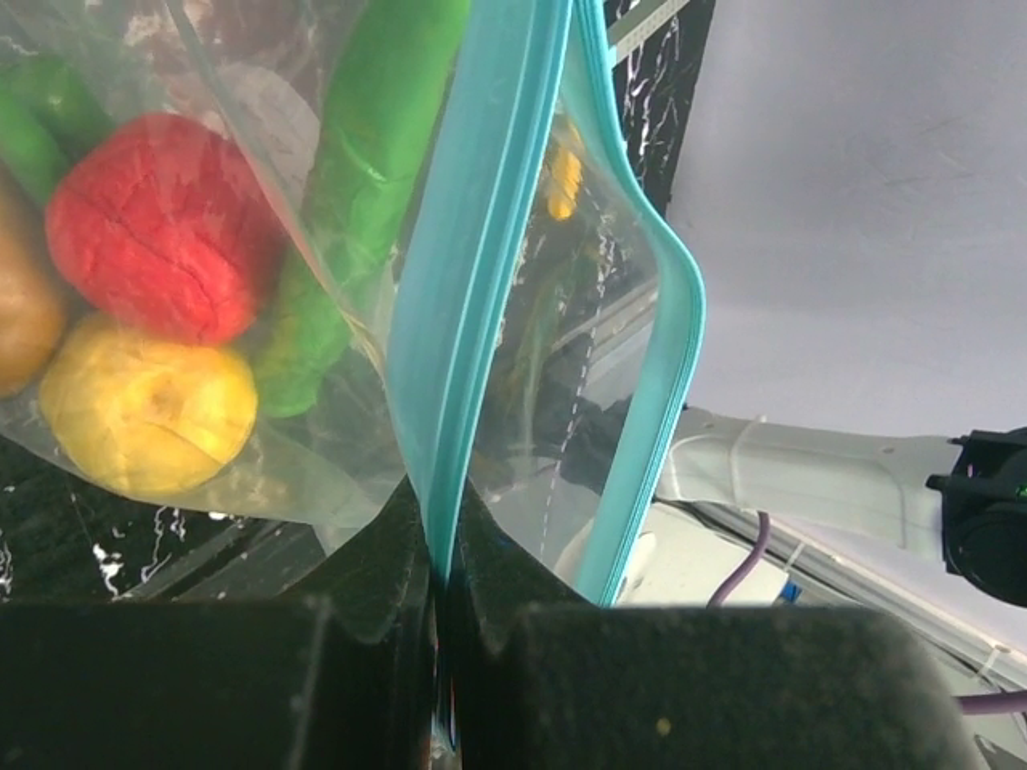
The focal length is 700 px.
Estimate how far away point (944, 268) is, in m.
0.61
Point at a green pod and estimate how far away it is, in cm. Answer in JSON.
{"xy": [304, 348], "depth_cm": 23.4}
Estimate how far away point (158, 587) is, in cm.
39.6
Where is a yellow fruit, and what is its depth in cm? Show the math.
Location: (148, 400)
Opposite edges: (40, 384), (244, 442)
Size in pixels = sqrt((244 - 40)^2 + (442 - 384)^2) = 212 px
Real size: about 6.7 cm
Depth = focal length * real size / size in pixels = 700 * 6.7 / 212 = 22.1 cm
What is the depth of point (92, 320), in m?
0.22
